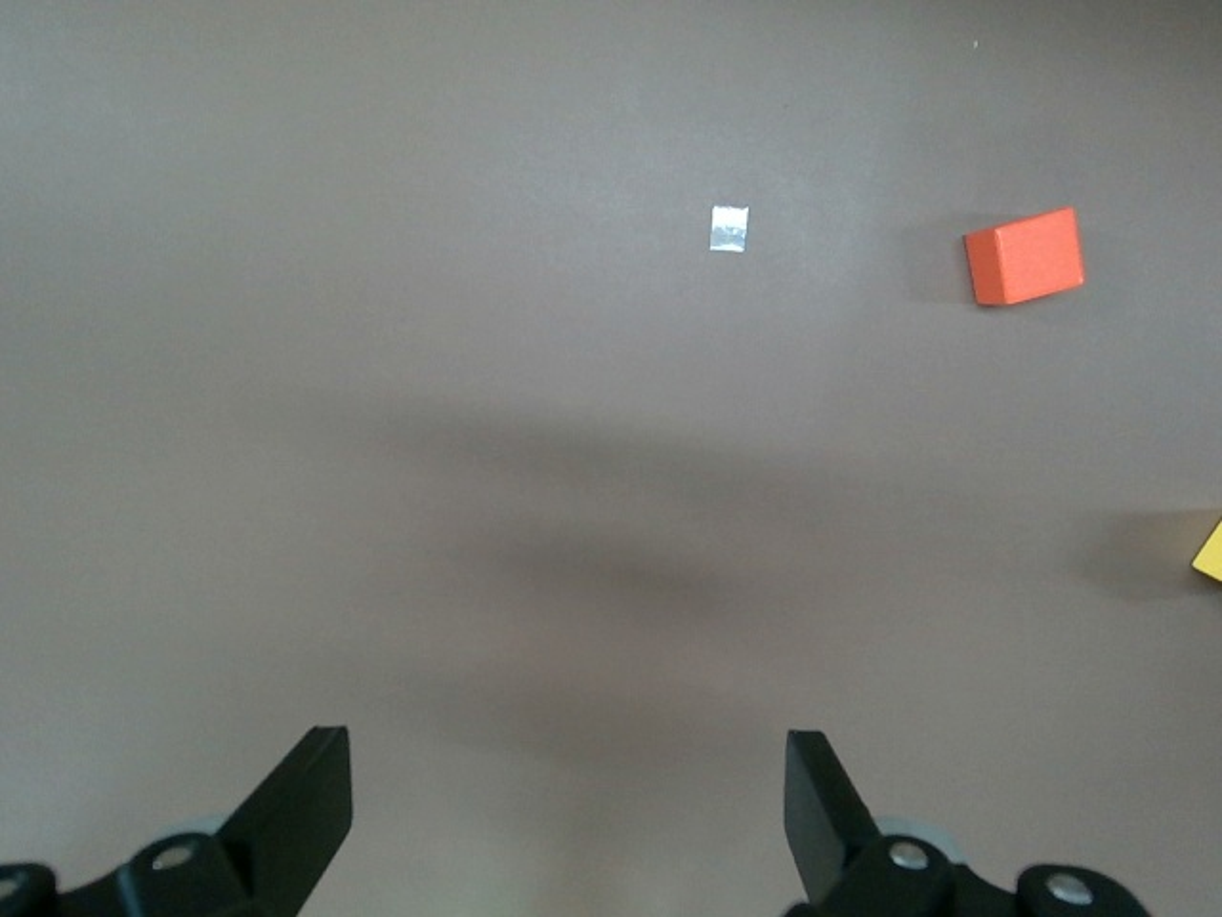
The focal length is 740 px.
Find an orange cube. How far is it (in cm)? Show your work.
Position in the image: (1024, 258)
Edge pixels: (1017, 220), (1036, 297)
Size in the image = √((1036 - 1017)² + (297 - 220)²) = 79 px
Actual size ≈ 5.1 cm
Distance = focal length × actual size / size in the image = 740 × 5.1 / 79 = 47.8 cm
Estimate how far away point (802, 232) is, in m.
0.510
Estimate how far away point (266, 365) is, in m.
0.554
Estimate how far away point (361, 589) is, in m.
0.590
